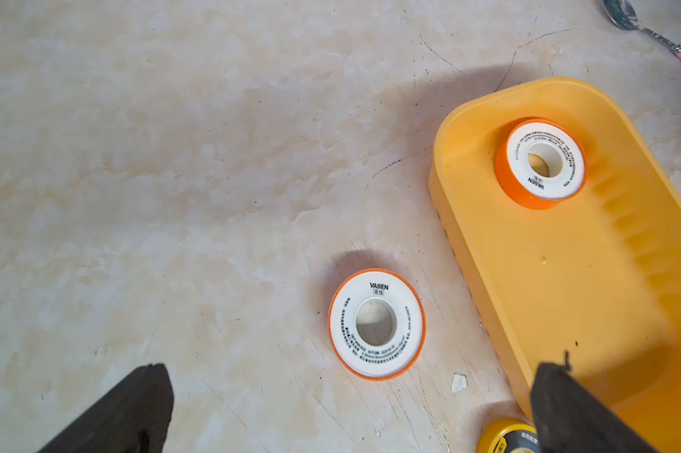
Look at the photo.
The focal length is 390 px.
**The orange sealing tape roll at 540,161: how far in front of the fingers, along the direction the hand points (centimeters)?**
25.0

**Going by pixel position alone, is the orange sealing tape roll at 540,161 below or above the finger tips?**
above

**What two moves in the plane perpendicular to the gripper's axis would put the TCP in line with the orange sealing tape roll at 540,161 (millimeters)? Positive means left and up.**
[-178, -63]

